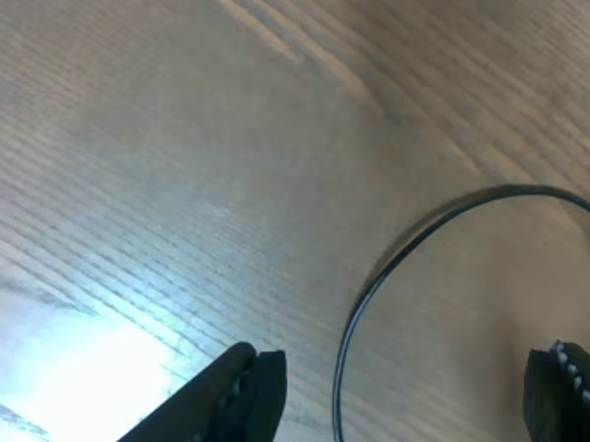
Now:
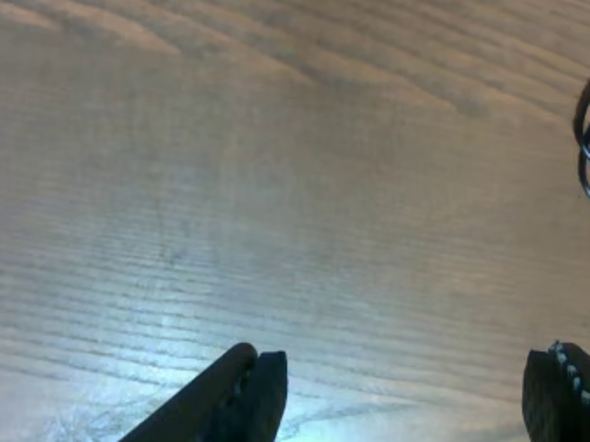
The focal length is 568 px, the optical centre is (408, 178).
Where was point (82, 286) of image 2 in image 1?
[233, 280]
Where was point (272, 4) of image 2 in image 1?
[468, 98]
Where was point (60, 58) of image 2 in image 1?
[289, 85]
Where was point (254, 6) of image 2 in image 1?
[454, 95]
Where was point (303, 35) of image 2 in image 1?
[484, 132]
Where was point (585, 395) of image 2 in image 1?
on the gripper
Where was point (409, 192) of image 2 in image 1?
[524, 293]
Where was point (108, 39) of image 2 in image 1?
[332, 83]
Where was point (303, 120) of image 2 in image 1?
[460, 202]
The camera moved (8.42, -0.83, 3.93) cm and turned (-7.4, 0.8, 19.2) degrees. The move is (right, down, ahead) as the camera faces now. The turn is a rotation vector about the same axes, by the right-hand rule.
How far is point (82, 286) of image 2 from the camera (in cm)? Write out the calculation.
Same point in image 1: (233, 280)
Lens distortion: small
With the camera's turn undone = (233, 280) rotated by (7.4, -0.8, -19.2) degrees = (259, 259)
Shift in x = 259 − 82 = 177 px
Pixels from centre = 259 − 408 = -149 px
Depth = (focal length × move right − pixels from centre × move ahead) ÷ shift = (568 × 8.42 − (-149) × 3.93) ÷ 177 = (4782.56 − (-585.57)) ÷ 177 = 5368.13 ÷ 177 = 30.3 cm
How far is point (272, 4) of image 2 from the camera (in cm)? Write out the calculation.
Same point in image 1: (468, 98)
Lens distortion: small
With the camera's turn undone = (468, 98) rotated by (7.4, -0.8, -19.2) degrees = (419, 8)
Shift in x = 419 − 272 = 147 px
Pixels from centre = 419 − 408 = 11 px
Depth = (focal length × move right − pixels from centre × move ahead) ÷ shift = (568 × 8.42 − 11 × 3.93) ÷ 147 = (4782.56 − 43.23) ÷ 147 = 4739.33 ÷ 147 = 32.2 cm
